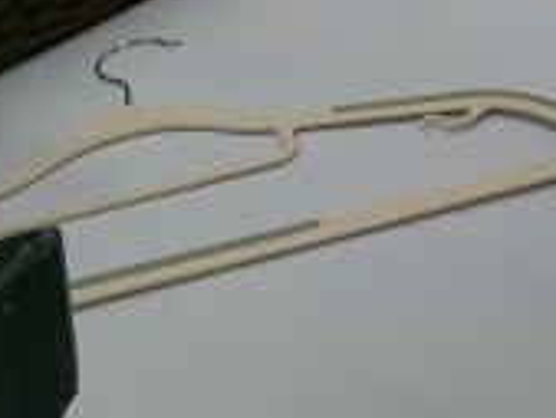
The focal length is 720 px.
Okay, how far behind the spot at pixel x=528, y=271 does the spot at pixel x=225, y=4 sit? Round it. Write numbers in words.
Twenty centimetres.
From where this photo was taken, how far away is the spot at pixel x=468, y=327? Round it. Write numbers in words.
Twenty-five centimetres.
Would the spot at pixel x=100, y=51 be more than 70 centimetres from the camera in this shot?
No.
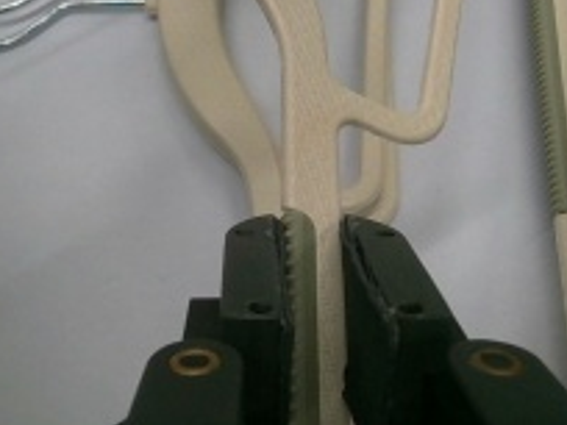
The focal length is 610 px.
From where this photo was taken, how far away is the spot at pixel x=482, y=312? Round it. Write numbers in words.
Sixteen centimetres.
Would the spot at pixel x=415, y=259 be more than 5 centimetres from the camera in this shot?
Yes.
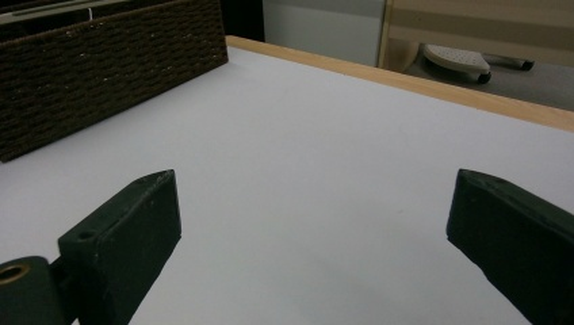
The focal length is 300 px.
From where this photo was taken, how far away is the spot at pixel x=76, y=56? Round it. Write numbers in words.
Thirty-seven centimetres.
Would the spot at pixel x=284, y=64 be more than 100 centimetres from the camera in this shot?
No.
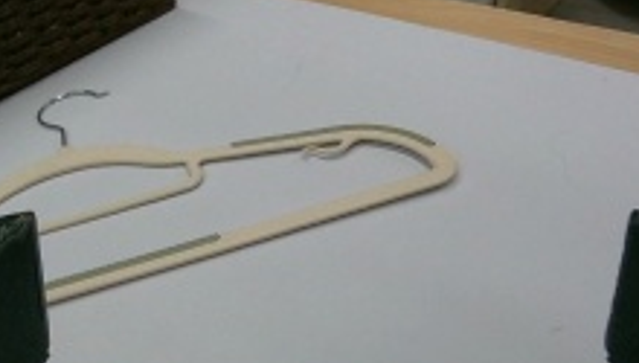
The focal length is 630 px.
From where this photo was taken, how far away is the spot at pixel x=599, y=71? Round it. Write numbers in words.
Forty-two centimetres.
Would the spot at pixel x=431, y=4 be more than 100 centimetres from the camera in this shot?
No.
